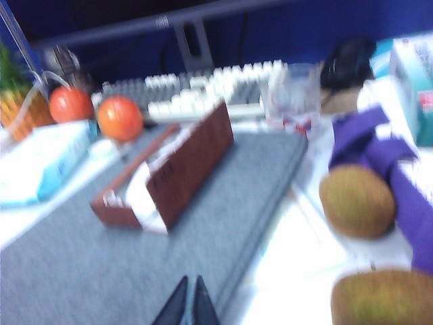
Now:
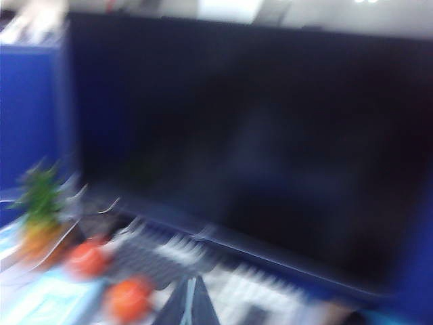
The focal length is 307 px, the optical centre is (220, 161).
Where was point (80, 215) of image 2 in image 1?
[48, 80]
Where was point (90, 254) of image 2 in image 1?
[65, 96]
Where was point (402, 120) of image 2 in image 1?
out of view
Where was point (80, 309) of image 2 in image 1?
[71, 139]
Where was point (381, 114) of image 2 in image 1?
out of view
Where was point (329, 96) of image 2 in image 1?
out of view
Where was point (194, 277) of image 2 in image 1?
[177, 90]
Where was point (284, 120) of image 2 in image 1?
out of view
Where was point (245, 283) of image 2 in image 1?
[229, 77]
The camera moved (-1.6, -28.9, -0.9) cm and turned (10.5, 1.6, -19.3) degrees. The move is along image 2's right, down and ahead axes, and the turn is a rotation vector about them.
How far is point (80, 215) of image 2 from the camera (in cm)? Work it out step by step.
Same point in image 1: (48, 80)
Lens distortion: small
With the camera's turn undone = (48, 80) rotated by (-10.5, -1.6, 19.3) degrees = (71, 85)
Parallax in y = 85 - 215 = -130 px
Pixels from centre = 85 - 161 = -76 px
Depth = (focal length * move down - pixels from centre * move ahead) / parallax = (307 * (-28.9) - (-76) * (-0.9)) / (-130) = (-8872.3 - 68.4) / (-130) = -8940.7 / (-130) = 68.8 cm
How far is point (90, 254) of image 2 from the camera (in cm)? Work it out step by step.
Same point in image 1: (65, 96)
Lens distortion: small
With the camera's turn undone = (65, 96) rotated by (-10.5, -1.6, 19.3) degrees = (80, 104)
Parallax in y = 104 - 254 = -150 px
Pixels from centre = 104 - 161 = -57 px
Depth = (focal length * move down - pixels from centre * move ahead) / parallax = (307 * (-28.9) - (-57) * (-0.9)) / (-150) = (-8872.3 - 51.3) / (-150) = -8923.6 / (-150) = 59.5 cm
